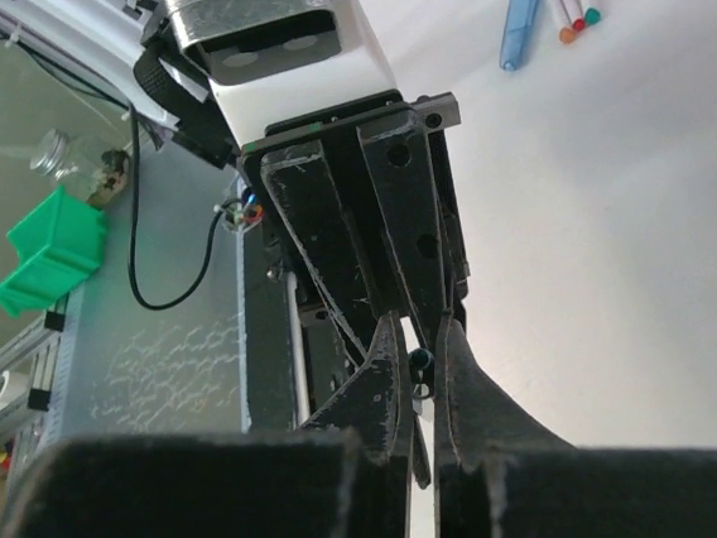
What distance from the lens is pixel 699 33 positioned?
35.2cm

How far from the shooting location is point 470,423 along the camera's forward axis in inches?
3.09

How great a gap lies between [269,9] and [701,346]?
279mm

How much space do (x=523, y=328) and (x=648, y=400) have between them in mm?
94

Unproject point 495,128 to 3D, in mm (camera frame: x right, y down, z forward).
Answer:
(116, -119, 448)

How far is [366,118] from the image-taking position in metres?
0.179

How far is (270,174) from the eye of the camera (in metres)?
0.175

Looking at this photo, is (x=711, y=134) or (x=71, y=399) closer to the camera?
(x=711, y=134)

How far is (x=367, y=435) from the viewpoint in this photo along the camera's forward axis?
2.95 inches

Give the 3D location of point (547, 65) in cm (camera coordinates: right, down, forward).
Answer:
(15.8, -17.0, 43.6)

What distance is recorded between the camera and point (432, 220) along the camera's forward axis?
0.182 metres

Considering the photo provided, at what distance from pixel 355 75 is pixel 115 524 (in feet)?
0.542

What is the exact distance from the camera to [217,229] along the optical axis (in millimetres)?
676

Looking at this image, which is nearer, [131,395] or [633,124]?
[633,124]

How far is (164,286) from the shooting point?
27.76 inches

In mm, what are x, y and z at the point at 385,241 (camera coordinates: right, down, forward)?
(10, -9, 188)

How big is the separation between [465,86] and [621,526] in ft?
1.652

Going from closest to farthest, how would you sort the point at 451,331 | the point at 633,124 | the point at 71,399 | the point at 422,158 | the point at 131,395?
the point at 451,331 → the point at 422,158 → the point at 633,124 → the point at 131,395 → the point at 71,399

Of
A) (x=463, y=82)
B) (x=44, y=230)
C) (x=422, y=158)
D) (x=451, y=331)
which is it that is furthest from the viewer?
(x=44, y=230)

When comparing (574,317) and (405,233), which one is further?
(574,317)

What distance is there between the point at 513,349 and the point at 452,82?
10.72 inches

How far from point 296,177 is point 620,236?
0.824 ft

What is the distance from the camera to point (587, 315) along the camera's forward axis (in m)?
0.334
